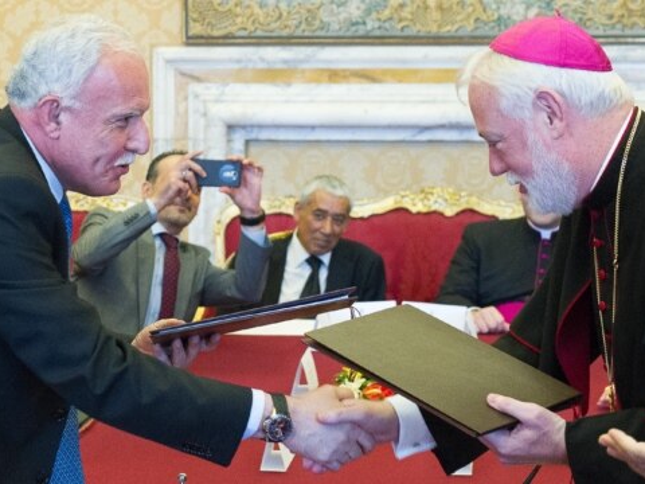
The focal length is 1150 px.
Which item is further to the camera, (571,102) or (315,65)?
(315,65)

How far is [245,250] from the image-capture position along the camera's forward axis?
167 inches

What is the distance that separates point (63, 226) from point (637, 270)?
3.54 ft

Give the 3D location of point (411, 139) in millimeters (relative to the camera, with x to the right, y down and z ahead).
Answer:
(451, -519, 5815)

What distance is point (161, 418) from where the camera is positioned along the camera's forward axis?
213 cm

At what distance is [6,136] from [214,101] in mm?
3714

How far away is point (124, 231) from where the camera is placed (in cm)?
396

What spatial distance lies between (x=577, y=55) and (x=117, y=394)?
1.12m

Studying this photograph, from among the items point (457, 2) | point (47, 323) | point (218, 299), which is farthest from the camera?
point (457, 2)

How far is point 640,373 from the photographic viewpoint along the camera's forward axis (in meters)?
2.14

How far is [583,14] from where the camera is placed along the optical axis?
5.64 meters

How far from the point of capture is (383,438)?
8.24ft

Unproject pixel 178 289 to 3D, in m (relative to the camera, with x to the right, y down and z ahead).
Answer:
(-0.54, 0.18, 4.27)

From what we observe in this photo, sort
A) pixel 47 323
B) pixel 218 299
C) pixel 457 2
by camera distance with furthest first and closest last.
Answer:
pixel 457 2 → pixel 218 299 → pixel 47 323

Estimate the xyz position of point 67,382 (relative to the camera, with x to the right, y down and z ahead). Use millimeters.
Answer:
(-454, 250, 2053)

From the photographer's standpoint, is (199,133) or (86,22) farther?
(199,133)

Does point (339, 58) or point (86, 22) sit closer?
point (86, 22)

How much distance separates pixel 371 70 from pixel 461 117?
1.67 feet

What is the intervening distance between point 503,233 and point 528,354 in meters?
2.49

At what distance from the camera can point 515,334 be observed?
267cm

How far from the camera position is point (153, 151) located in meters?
5.92

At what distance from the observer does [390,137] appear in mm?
5834

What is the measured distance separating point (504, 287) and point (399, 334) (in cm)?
269
